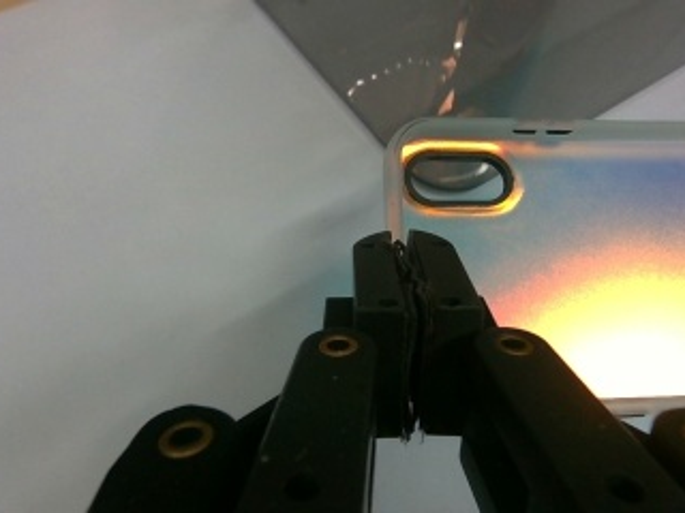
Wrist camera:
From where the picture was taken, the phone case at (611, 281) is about 15 centimeters away.
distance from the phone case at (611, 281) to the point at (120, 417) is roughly 16 centimeters
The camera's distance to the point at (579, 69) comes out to 20 centimeters.
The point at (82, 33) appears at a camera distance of 22 centimeters.
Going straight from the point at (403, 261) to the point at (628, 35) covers 18 centimeters.
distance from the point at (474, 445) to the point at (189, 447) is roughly 4 centimeters
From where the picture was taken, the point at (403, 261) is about 11 centimeters away.
